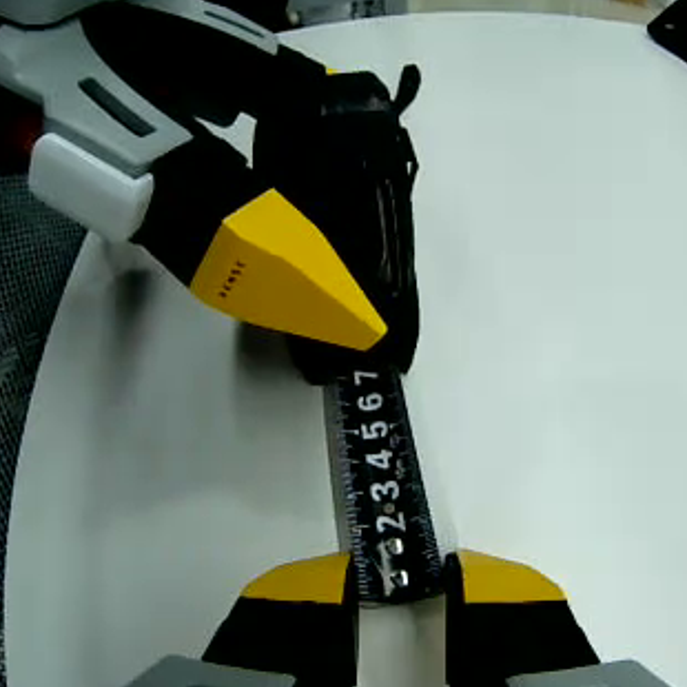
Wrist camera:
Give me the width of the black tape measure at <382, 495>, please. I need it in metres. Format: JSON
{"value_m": 0.023}
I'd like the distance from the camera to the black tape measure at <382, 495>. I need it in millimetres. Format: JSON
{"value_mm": 118}
